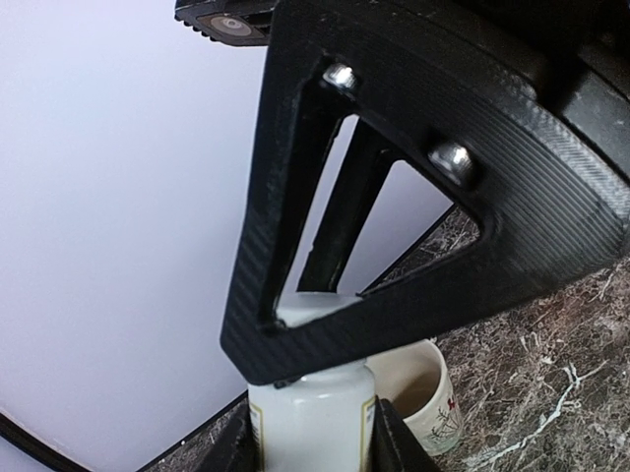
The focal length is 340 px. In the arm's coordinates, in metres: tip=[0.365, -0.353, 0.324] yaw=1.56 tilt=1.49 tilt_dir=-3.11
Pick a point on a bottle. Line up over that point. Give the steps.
Bottle: pixel (313, 423)
Spot straight below the gripper: (315, 416)
Offset right in the picture ≈ 0.010 m
Offset up in the picture ≈ -0.015 m
Picture right, in the arm's axes = (cos(yaw), sin(yaw)) = (cos(1.56), sin(1.56)) = (0.011, 1.000)
Picture up, in the arm's axes = (-sin(yaw), cos(yaw)) = (-1.000, 0.011)
Move = offset right · picture right + offset up · picture up = 0.010 · (0.011, 1.000) + (-0.015) · (-1.000, 0.011) = (0.015, 0.010) m
Goal = tip + move = (0.365, -0.353) + (0.015, 0.010) = (0.380, -0.343) m
Length of the move = √(0.015² + 0.010²) = 0.018 m
Lined up before moving (within 0.02 m)? 0.018 < 0.02, so yes
